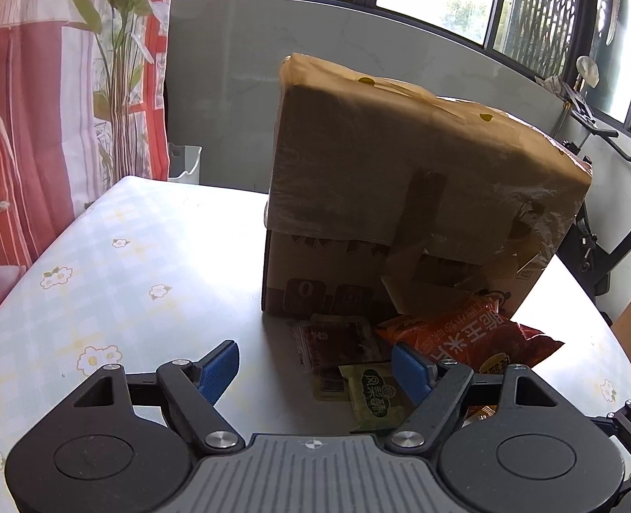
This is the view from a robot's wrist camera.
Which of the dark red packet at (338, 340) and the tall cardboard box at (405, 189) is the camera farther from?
dark red packet

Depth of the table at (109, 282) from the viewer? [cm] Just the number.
29.6

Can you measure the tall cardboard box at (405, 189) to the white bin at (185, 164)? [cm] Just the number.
105.1

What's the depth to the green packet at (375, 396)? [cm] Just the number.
23.2

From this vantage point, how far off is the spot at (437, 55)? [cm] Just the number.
121.2

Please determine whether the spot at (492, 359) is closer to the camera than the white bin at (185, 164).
yes

